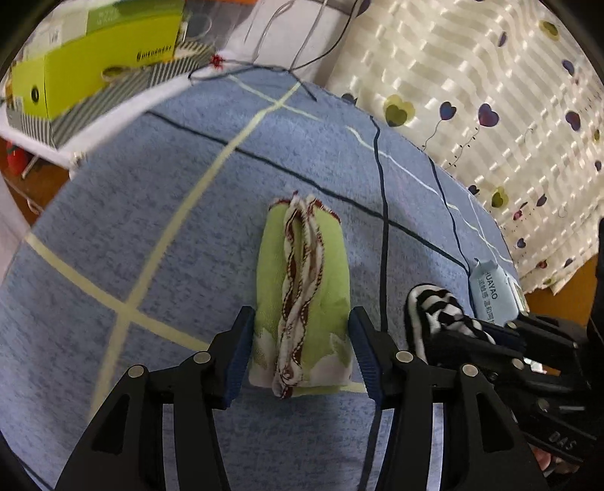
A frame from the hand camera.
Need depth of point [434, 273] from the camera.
Roughly 223 millimeters.
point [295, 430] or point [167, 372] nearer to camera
Point [167, 372] is nearer.
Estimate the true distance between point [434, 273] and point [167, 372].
Roughly 251 millimeters.
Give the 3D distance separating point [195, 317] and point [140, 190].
Straight line: 98 millimeters.
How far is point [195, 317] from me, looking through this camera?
That's 113 millimeters.
